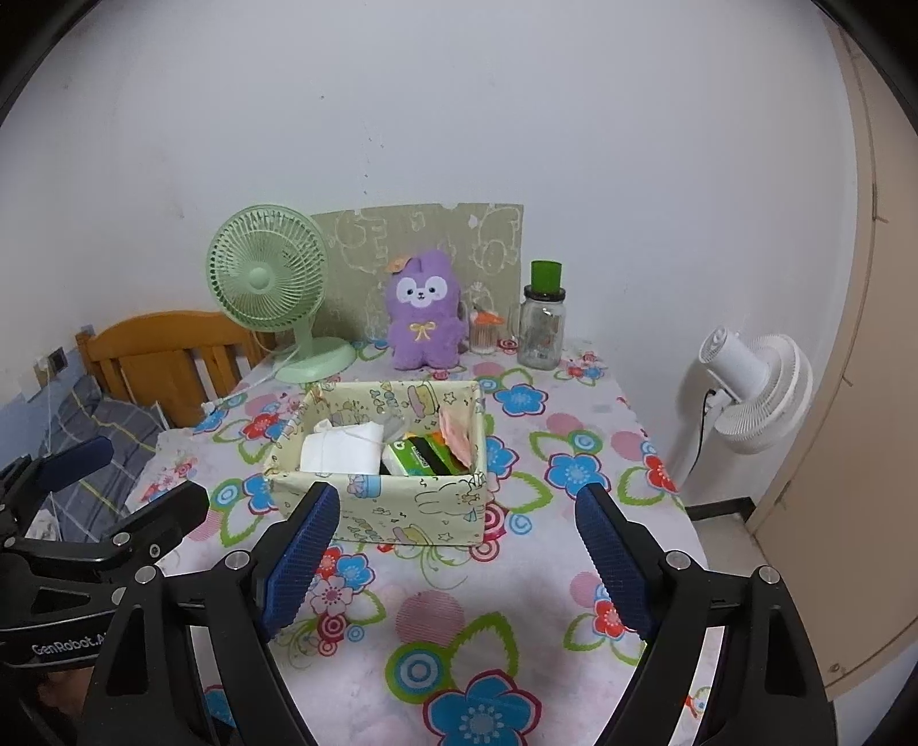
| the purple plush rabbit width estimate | 0.126 m |
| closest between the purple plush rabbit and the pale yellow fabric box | the pale yellow fabric box |
